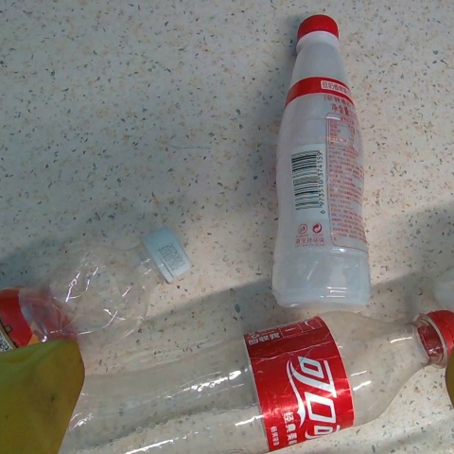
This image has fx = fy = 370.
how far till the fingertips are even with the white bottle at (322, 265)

9.2 cm or so.

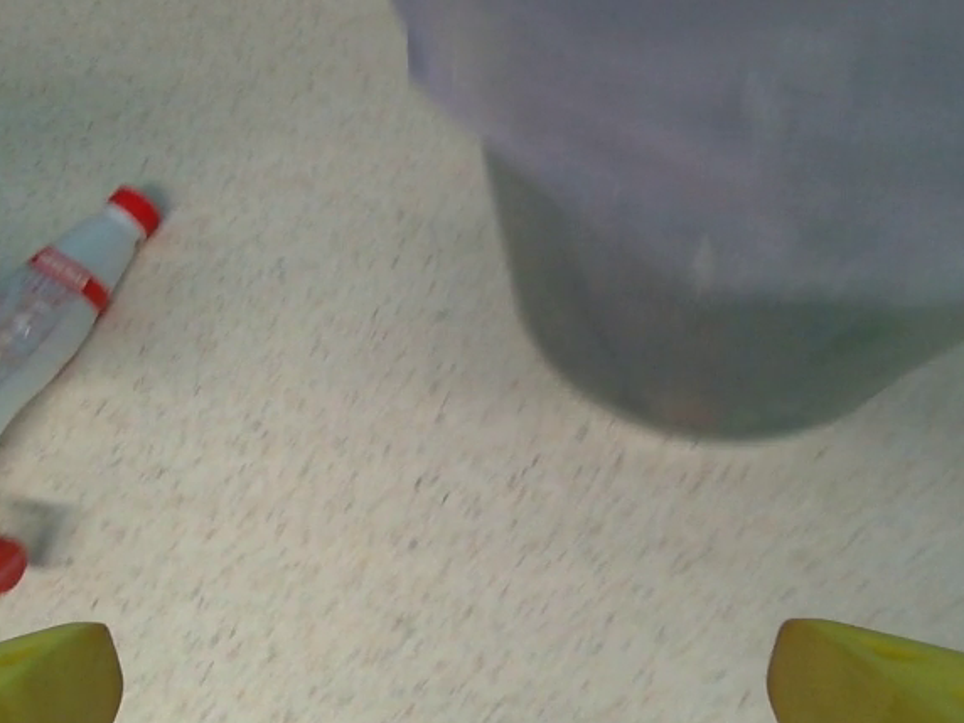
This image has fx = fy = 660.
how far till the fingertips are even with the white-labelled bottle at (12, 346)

26.2 cm or so.

